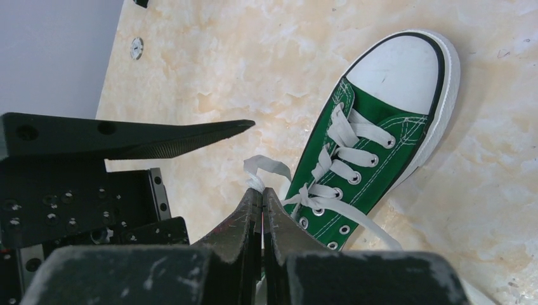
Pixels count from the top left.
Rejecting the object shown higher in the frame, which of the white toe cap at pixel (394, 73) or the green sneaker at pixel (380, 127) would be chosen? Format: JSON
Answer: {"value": "the green sneaker"}
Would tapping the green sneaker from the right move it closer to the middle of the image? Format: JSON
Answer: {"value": "yes"}
